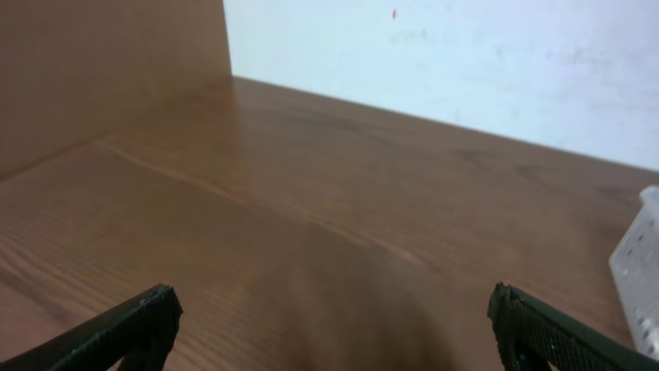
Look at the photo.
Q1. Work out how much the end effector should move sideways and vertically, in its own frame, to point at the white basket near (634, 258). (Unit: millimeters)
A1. It's 279 millimeters right and 122 millimeters down.

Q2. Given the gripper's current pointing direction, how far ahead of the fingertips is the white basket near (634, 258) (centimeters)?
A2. I'd say 17.4 centimeters.

